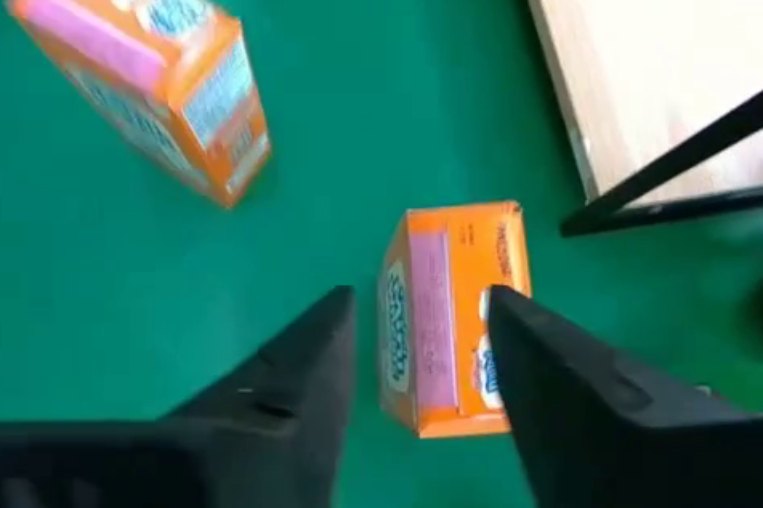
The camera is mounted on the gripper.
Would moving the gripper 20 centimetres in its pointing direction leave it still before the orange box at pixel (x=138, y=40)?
nope
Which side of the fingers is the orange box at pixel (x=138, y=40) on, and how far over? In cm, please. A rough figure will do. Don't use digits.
nine centimetres to the left
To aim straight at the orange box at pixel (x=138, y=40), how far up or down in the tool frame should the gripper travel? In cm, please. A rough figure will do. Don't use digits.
five centimetres up
